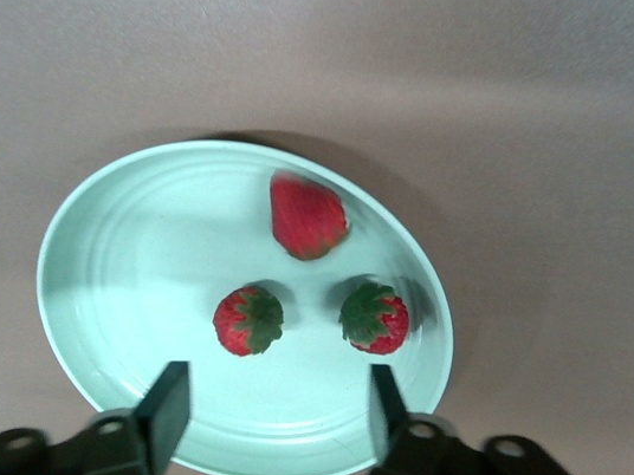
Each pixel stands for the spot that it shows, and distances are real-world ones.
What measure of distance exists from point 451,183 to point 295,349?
11.6 centimetres

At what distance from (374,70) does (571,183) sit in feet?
0.308

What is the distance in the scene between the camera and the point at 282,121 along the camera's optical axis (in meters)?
0.191

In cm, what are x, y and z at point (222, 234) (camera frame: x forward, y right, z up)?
(21.6, -4.5, 0.1)

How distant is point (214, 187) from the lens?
20.3cm

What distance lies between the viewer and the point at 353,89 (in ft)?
0.599

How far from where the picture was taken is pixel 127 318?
24.4cm

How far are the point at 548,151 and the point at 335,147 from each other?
8.6cm

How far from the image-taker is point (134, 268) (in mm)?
231

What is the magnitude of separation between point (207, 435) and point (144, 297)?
0.092m

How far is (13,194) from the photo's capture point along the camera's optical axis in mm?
225

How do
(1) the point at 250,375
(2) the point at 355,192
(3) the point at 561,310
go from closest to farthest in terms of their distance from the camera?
(2) the point at 355,192, (3) the point at 561,310, (1) the point at 250,375

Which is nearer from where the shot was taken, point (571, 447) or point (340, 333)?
point (340, 333)

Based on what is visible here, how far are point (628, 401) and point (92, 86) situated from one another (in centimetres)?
29.9

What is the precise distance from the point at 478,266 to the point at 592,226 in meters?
0.049

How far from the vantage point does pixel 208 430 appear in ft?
0.873

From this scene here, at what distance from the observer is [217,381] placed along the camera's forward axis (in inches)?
10.16

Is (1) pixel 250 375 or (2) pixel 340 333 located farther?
(1) pixel 250 375

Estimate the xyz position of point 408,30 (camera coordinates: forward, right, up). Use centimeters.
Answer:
(17.0, 3.4, 7.8)

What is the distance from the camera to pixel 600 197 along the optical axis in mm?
191

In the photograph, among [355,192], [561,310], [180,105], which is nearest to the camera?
[355,192]

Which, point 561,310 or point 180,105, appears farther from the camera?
point 561,310

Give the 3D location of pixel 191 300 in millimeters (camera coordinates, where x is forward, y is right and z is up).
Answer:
(237, -65, -33)
